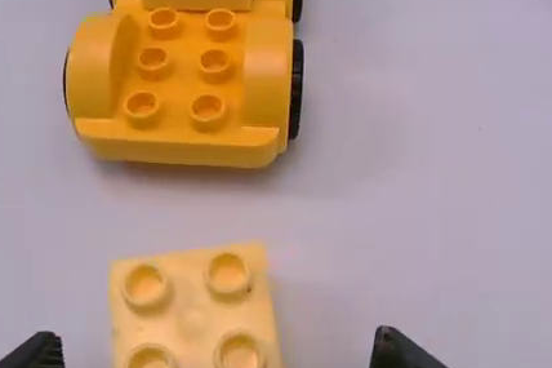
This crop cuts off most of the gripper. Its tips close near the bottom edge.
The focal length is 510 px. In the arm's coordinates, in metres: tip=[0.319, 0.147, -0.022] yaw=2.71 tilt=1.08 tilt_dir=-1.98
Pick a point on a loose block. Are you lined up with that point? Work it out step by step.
Loose block: at (197, 320)
Spot straight below the gripper: (215, 358)
Error right in the picture ≈ -0.004 m
Error up in the picture ≈ 0.006 m
Picture right, in the arm's axes = (cos(yaw), sin(yaw)) = (cos(2.71), sin(2.71)) = (-0.908, 0.418)
Picture up, in the arm's axes = (-sin(yaw), cos(yaw)) = (-0.418, -0.908)
Move = error right * picture right + error up * picture up = -0.004 * (-0.908, 0.418) + 0.006 * (-0.418, -0.908) = (0.001, -0.007) m
Target = tip + move = (0.319, 0.147) + (0.001, -0.007) = (0.320, 0.140) m
Distance to move = sqrt(0.001^2 + (-0.007)^2) = 0.007 m
Lined up (within 0.02 m)? 0.007 < 0.02, so yes
